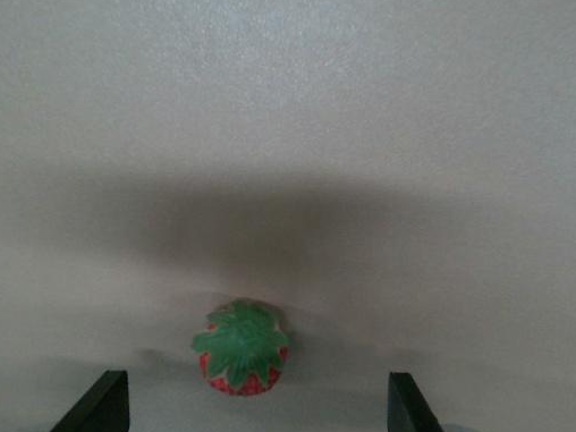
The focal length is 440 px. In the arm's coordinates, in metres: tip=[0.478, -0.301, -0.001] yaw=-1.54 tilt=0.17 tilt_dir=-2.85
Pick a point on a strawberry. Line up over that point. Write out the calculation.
Strawberry: at (244, 346)
Spot straight below the gripper: (259, 373)
Error right in the picture: about -0.004 m
Error up in the picture: about 0.024 m
Picture right, in the arm's axes = (cos(yaw), sin(yaw)) = (cos(-1.54), sin(-1.54)) = (0.031, -1.000)
Picture up, in the arm's axes = (-sin(yaw), cos(yaw)) = (1.000, 0.031)
Move = error right * picture right + error up * picture up = -0.004 * (0.031, -1.000) + 0.024 * (1.000, 0.031) = (0.024, 0.005) m
Goal = tip + move = (0.478, -0.301) + (0.024, 0.005) = (0.502, -0.296) m
Distance to move = sqrt(0.024^2 + 0.005^2) = 0.025 m
Lined up already (within 0.02 m)? 0.025 >= 0.02, so no
